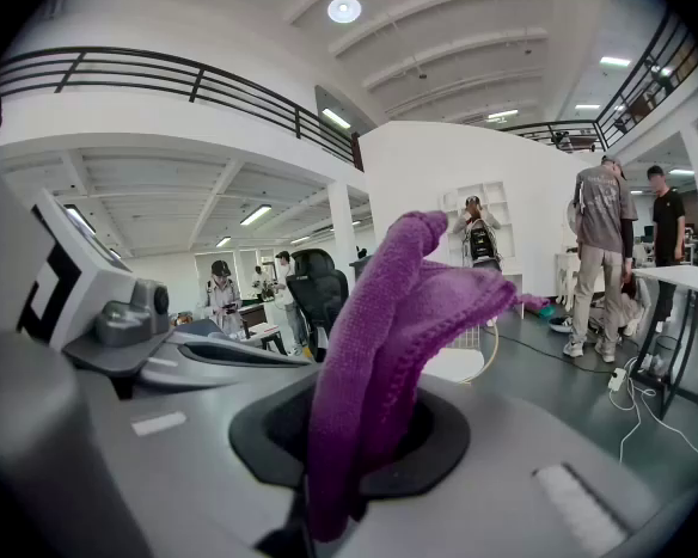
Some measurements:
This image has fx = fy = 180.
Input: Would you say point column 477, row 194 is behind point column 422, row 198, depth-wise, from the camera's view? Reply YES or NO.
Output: NO
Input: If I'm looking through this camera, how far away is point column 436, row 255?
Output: 2.66 m
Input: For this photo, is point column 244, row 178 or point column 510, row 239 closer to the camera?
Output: point column 510, row 239
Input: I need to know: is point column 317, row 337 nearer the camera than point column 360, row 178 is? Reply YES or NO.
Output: YES
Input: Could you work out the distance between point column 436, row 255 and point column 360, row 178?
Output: 1.98 m
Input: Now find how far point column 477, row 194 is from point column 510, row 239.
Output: 0.81 m
